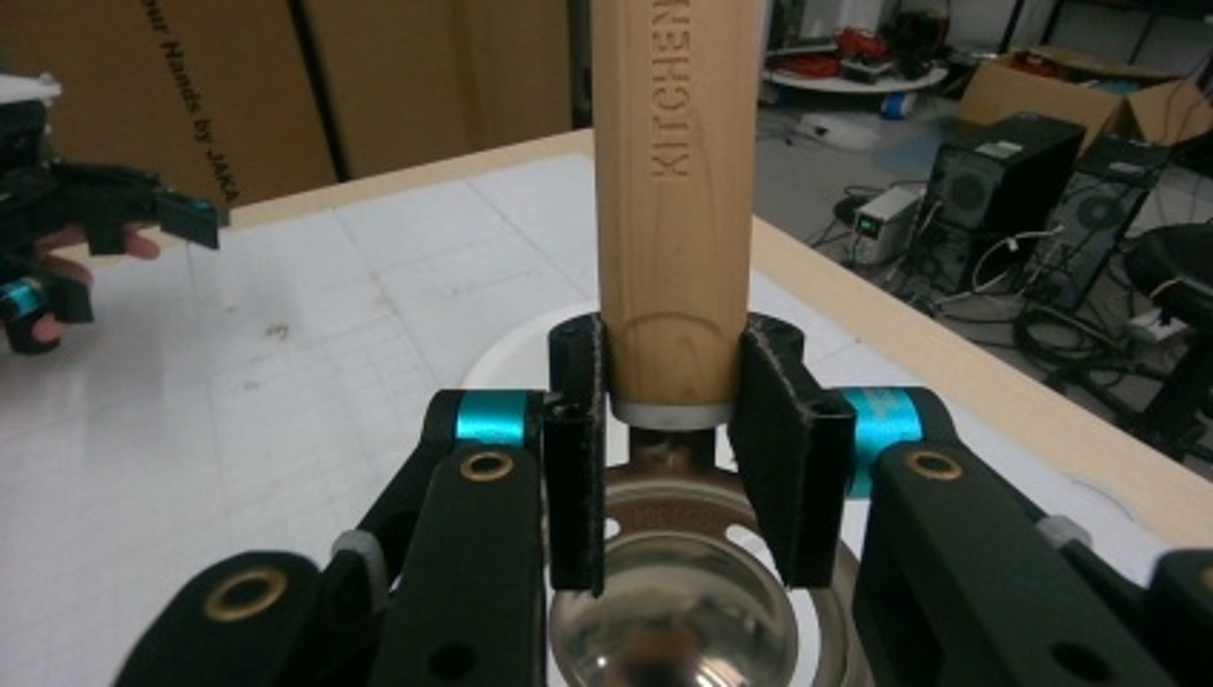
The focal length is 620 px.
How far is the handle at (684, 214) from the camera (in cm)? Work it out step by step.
True span ≈ 2.3 cm
Endpoints: (599, 214), (750, 214)
Span in the image = 750 - 599 = 151 px
Depth = focal length · true span / span in the image = 620 · 2.3 / 151 = 9.4 cm
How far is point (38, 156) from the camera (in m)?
0.354
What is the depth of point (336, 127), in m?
1.798
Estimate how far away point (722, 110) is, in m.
0.090
